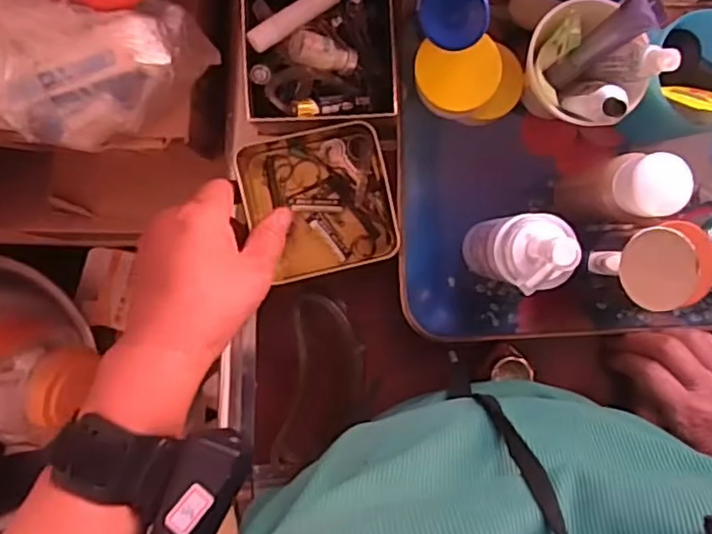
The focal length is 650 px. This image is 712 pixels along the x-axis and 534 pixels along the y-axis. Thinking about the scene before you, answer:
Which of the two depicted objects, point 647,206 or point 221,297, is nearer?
point 647,206

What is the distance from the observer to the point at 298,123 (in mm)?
439

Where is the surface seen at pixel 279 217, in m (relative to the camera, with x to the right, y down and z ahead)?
(-0.049, -0.034, 0.439)

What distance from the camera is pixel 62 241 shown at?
0.608 metres

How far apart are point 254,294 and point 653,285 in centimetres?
22.5

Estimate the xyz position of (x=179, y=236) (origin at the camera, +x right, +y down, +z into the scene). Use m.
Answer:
(-0.098, -0.018, 0.380)

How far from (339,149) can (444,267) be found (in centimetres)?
11.9

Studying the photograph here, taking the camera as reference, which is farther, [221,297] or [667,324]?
[667,324]

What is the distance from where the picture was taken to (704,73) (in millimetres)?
427

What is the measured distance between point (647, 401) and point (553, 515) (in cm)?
28.5

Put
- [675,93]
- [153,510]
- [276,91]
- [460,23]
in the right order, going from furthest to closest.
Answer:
[276,91] > [675,93] > [153,510] > [460,23]

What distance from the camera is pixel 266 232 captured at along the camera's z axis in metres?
0.426

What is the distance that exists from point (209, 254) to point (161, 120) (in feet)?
0.425

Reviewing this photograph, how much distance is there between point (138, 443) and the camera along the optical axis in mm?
356

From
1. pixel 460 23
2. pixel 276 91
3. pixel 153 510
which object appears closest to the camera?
pixel 460 23

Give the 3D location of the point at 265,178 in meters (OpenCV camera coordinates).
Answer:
(-0.064, -0.066, 0.481)

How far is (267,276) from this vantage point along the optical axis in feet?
1.325

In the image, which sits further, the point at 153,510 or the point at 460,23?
the point at 153,510

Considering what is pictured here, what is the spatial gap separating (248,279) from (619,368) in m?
0.289

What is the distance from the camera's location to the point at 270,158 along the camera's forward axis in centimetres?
47.9

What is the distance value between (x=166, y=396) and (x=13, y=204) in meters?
0.313

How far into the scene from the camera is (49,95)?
1.322 feet

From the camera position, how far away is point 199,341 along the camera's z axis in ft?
1.208
